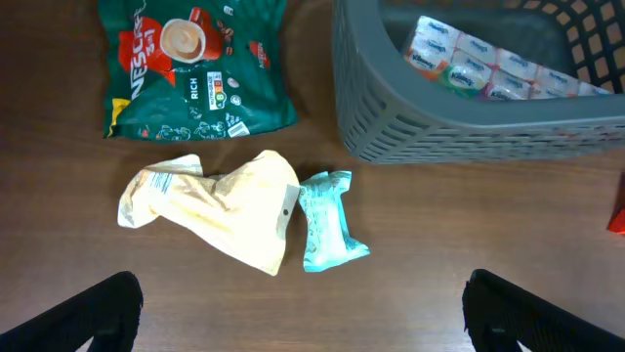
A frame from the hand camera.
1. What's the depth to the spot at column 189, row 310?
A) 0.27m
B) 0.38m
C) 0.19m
B)
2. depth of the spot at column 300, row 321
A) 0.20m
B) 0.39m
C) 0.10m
B)
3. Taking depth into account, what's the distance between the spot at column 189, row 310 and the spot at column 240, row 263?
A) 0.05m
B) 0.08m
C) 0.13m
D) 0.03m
B)
